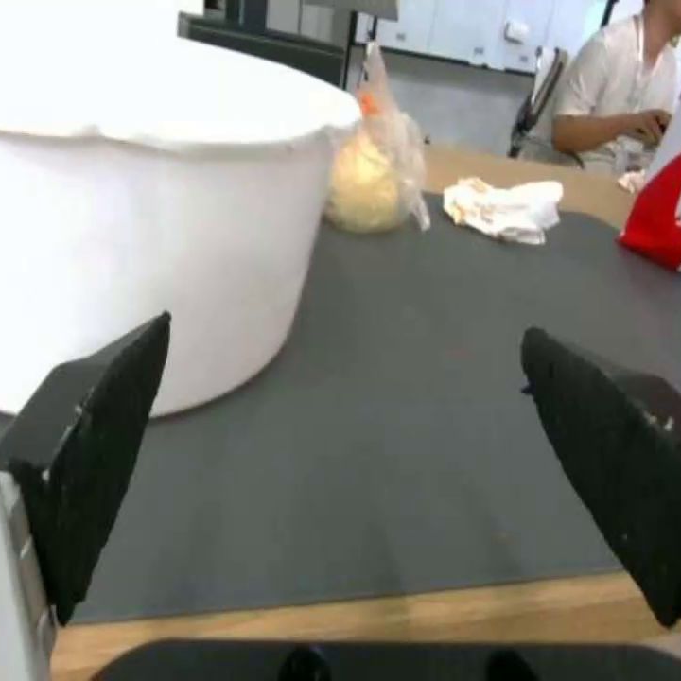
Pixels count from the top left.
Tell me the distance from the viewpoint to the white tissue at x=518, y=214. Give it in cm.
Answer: 41.2 centimeters or so.
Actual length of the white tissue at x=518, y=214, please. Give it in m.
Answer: Somewhere around 0.101 meters.
